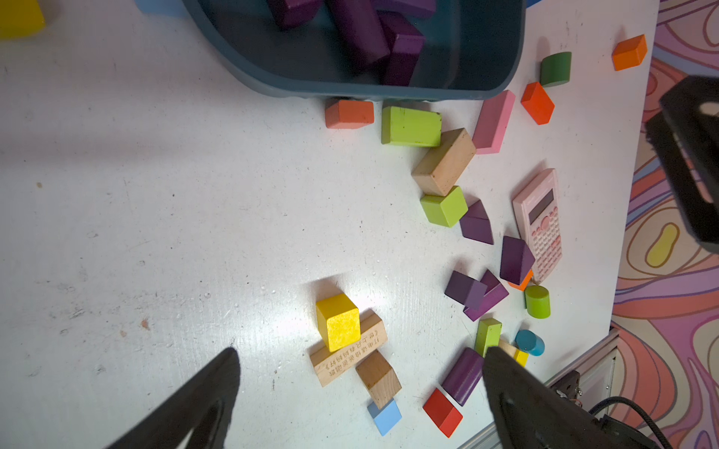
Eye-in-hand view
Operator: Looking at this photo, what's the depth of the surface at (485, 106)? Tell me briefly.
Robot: Looks like 11.1 in.
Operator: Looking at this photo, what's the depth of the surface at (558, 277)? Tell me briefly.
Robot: Looks like 16.7 in.
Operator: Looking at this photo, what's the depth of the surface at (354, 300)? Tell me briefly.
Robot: Looks like 9.6 in.
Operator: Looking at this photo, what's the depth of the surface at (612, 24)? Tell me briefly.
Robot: Looks like 15.2 in.
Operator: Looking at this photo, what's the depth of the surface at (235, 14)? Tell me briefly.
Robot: Looks like 6.5 in.
